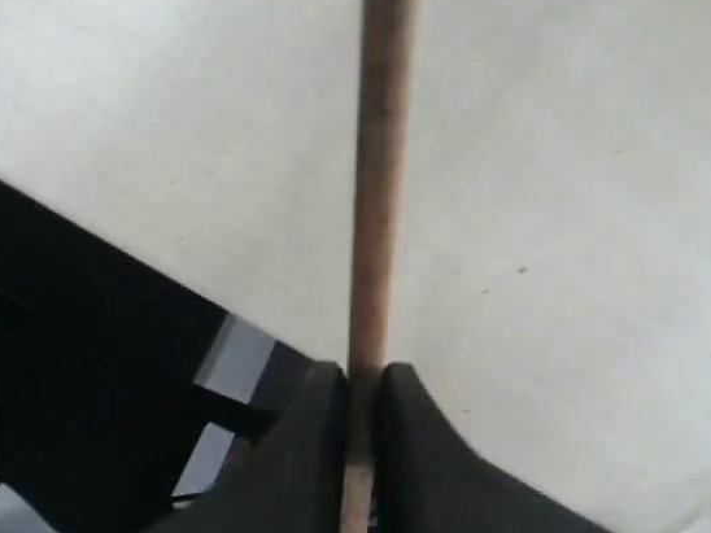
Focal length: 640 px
how far away is point (104, 336) from the camera in this shot
(in cm) Just the number.
36.2

Which of point (609, 455) and point (566, 253) is the camera farther from?
point (609, 455)

Point (162, 170) is how far from the camera in cm? Just the number.
16.5

Where along the depth axis is point (615, 27), counting from the camera in cm? Just the number.
16.7

Give me the range from the camera to point (328, 209). (in cm) Just the number.
17.5

Depth of point (319, 311) from the viewer in cm? Just the number.
18.7

Checking: how far is point (566, 253) from point (328, 209) in cm? Just the number.
7.3

